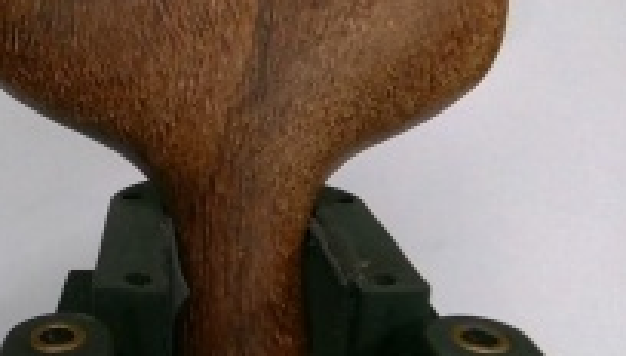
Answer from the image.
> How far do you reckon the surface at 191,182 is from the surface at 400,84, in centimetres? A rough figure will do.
3 cm
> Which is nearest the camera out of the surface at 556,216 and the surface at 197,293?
the surface at 197,293
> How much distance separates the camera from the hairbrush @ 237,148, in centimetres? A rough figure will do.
8 cm
